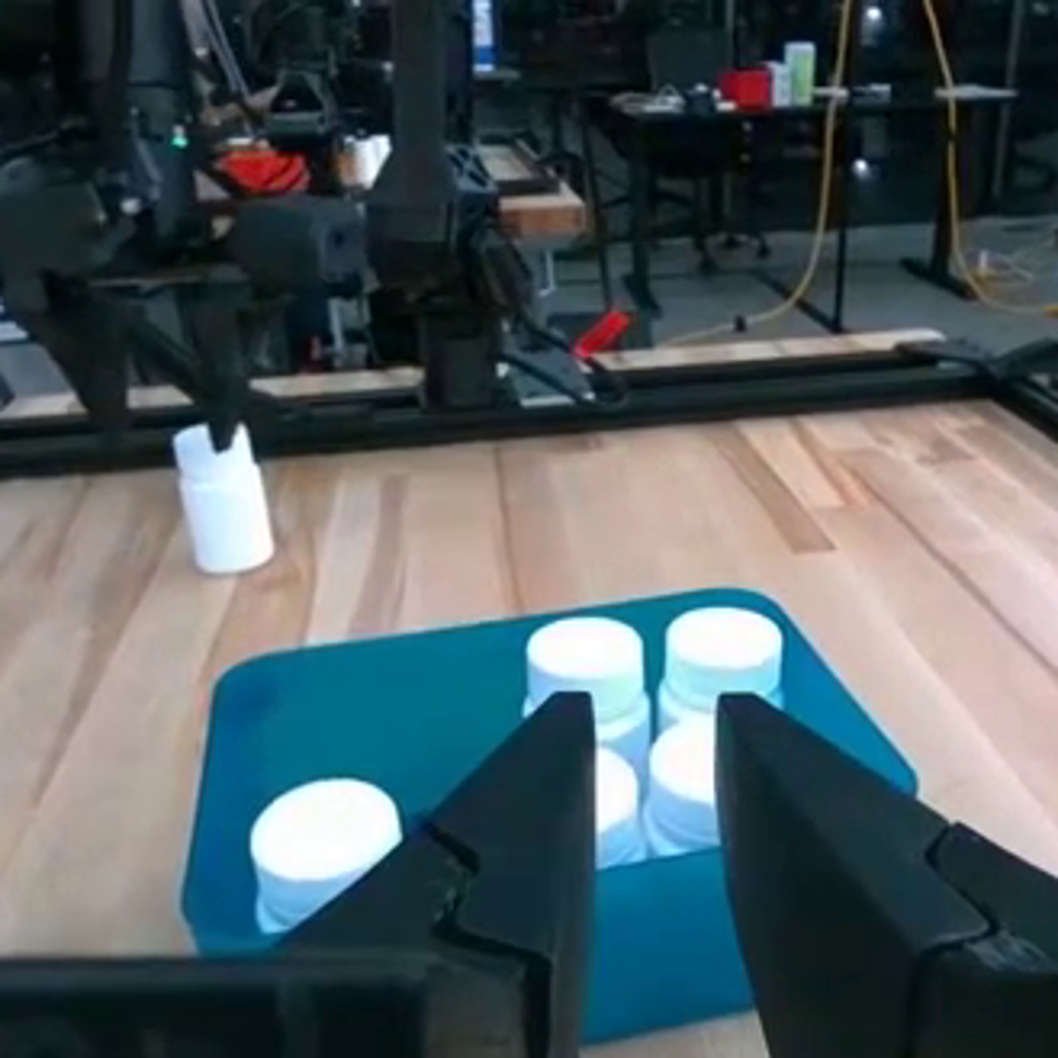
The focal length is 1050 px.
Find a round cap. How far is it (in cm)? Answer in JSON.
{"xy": [586, 654], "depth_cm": 32.0}
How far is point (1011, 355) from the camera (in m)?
0.74
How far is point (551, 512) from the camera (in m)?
0.59
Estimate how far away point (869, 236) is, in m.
4.51
